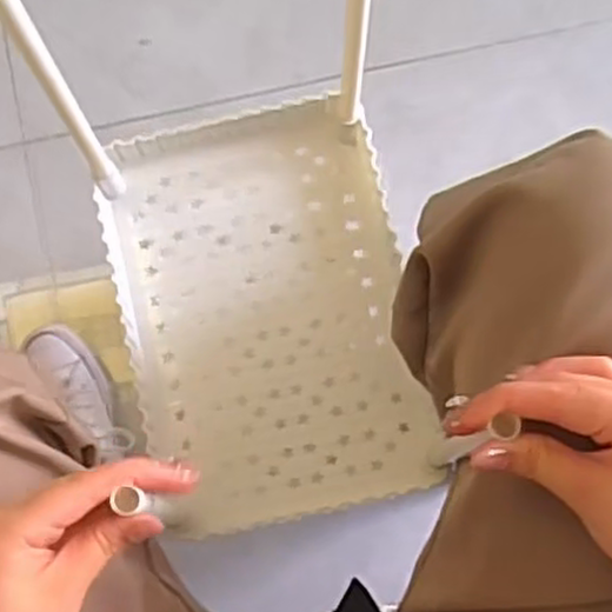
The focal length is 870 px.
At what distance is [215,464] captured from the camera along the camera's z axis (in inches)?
24.09

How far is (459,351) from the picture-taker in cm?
48.0

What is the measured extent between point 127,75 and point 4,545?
0.765m

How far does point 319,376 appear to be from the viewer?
625 millimetres

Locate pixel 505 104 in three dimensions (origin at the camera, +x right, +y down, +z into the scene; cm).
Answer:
(21.7, -21.7, 99.6)

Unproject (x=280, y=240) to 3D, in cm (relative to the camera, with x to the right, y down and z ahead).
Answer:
(-1.9, -4.7, 65.0)

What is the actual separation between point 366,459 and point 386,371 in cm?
6.5

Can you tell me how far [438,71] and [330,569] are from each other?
54.1 cm

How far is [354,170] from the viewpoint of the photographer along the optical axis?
65.3 centimetres

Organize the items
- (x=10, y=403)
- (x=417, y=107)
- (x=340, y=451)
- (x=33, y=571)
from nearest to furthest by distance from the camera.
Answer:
(x=33, y=571), (x=10, y=403), (x=340, y=451), (x=417, y=107)

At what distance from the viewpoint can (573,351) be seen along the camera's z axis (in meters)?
0.411

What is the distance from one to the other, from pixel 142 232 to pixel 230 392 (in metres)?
0.133

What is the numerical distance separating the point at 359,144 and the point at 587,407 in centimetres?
34.5

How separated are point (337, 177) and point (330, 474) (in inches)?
8.61

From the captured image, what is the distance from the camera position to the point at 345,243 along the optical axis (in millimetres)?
652

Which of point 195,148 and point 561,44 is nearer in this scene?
point 195,148

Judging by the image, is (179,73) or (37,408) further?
(179,73)

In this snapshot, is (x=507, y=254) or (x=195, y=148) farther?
(x=195, y=148)

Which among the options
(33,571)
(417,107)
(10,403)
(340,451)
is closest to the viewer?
(33,571)

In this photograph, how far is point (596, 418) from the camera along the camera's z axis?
13.73 inches

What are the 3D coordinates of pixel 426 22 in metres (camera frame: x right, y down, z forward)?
(0.131, -0.308, 1.007)

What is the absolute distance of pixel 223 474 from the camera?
608mm

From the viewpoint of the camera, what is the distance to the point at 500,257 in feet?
1.459
